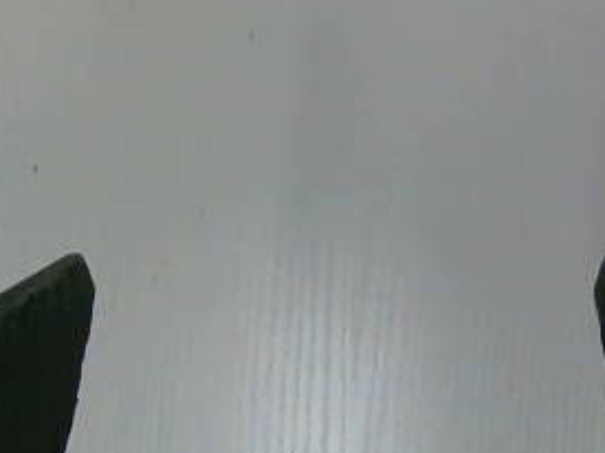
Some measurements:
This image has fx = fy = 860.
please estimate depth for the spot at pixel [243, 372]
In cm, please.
roughly 35.2 cm
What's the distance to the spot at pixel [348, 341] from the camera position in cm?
roughly 33.8 cm
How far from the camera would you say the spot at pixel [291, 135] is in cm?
roughly 35.6 cm
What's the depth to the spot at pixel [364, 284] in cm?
roughly 33.8 cm
